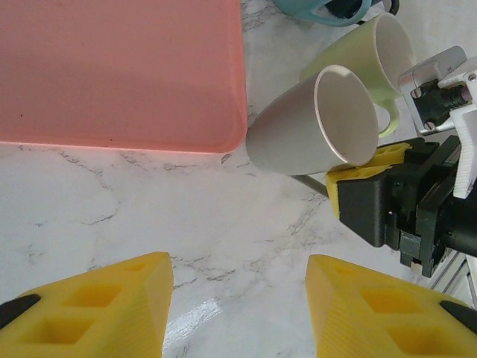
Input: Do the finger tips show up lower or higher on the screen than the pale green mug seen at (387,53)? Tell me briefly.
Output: In the frame, the finger tips appear lower than the pale green mug seen at (387,53).
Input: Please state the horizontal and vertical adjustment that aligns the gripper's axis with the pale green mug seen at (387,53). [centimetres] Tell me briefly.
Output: Shift 16.0 centimetres to the right and 3.5 centimetres up.
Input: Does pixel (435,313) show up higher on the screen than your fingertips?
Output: No.
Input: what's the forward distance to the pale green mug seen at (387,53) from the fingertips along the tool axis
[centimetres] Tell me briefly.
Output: Approx. 28.0 centimetres.
